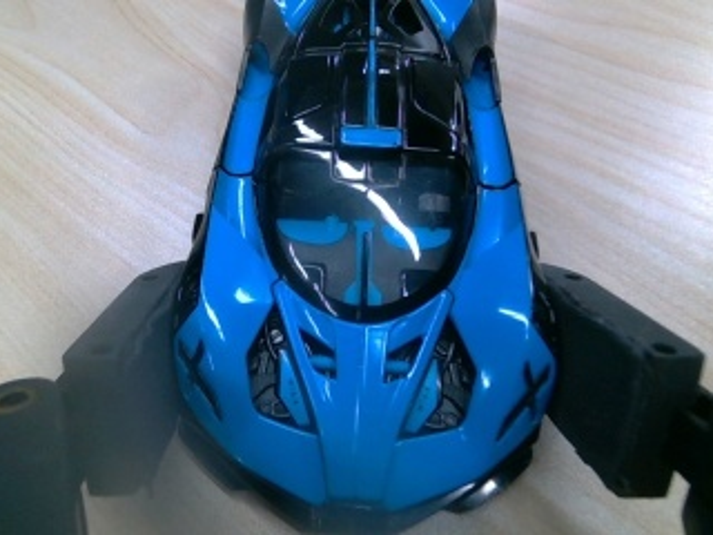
Which is the more faraway one, the spot at (246, 482) or the spot at (50, 134)? -> the spot at (50, 134)
Compare the spot at (526, 308) with the spot at (685, 88): which one is closer to the camera? -> the spot at (526, 308)
Check: the spot at (183, 460) nearer than 6.1 inches to camera? Answer yes or no. -> yes
What's the depth to the spot at (607, 413)? Use inches. -> 2.8 inches
Could you tell me how far apart the spot at (685, 88) and the spot at (50, 134) really are? Use inches. -> 7.5 inches
